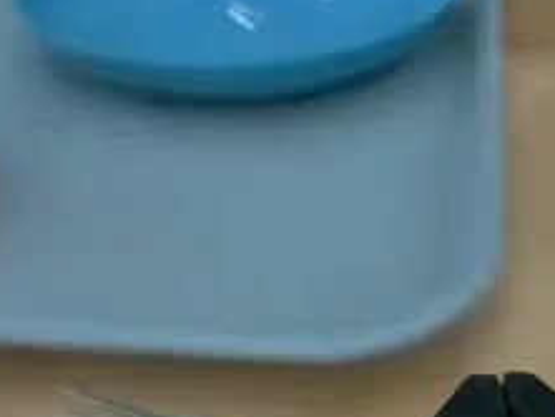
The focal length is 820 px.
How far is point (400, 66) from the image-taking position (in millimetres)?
441

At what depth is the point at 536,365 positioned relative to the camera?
26.2 cm

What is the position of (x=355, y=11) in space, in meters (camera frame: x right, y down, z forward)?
(0.047, -0.115, 0.485)

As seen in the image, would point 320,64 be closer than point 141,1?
Yes

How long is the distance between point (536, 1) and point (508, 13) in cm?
2.6

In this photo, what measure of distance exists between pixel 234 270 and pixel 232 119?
115 millimetres

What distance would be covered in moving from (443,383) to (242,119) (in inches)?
7.60

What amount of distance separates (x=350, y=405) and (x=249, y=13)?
0.303 metres

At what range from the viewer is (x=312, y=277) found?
0.310 meters

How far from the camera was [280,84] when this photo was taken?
393 mm

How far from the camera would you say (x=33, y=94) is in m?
0.449

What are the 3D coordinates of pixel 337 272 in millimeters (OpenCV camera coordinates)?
(24, 24, 311)

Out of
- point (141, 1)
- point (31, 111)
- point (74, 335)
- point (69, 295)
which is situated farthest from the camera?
point (141, 1)

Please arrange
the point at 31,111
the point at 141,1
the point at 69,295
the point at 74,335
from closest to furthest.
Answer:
the point at 74,335 → the point at 69,295 → the point at 31,111 → the point at 141,1

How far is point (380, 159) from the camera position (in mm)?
371

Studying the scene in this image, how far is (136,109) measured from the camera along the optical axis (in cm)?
42.8

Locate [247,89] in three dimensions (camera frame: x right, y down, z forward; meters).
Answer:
(-0.012, -0.055, 0.395)

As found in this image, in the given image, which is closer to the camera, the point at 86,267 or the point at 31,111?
the point at 86,267

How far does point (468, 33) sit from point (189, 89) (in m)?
0.162

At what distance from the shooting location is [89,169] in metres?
0.386

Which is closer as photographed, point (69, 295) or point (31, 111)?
point (69, 295)

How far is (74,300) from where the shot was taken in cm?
31.4

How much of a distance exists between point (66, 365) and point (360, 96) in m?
0.205
